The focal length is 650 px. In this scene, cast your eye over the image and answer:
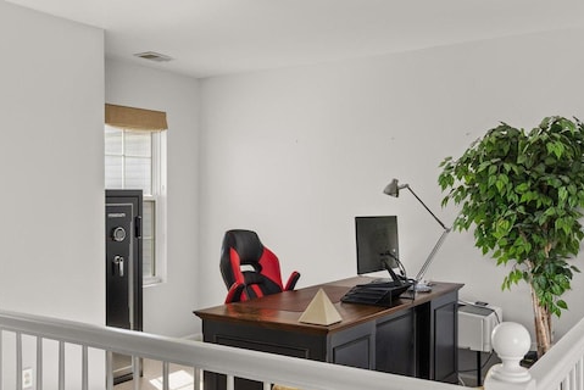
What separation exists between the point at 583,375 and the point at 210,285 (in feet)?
14.6

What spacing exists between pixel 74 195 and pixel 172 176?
64.5 inches

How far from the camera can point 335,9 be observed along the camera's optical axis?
153 inches

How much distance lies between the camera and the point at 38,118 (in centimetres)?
391

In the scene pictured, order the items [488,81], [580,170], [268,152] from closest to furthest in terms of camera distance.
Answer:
[580,170] → [488,81] → [268,152]

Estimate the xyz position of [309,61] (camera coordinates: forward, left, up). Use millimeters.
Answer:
(5275, -136, 1073)

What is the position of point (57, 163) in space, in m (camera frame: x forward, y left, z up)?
(4.02, 1.46, 0.19)

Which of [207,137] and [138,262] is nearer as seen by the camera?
[138,262]

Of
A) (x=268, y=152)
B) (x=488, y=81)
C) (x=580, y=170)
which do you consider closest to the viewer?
(x=580, y=170)

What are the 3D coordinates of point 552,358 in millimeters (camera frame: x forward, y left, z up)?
(1428, -575, -361)

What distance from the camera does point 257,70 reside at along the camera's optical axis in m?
5.63

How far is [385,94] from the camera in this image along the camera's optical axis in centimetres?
500

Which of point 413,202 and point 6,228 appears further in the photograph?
point 413,202

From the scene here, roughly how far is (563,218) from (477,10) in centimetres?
132

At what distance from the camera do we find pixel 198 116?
237 inches

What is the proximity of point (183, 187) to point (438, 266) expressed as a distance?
240 centimetres

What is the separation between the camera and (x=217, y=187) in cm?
591

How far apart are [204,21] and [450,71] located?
1810 millimetres

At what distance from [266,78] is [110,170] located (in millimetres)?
1532

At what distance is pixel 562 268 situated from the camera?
380 centimetres

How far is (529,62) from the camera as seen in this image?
174 inches

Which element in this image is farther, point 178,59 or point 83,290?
point 178,59

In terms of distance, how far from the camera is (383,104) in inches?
197
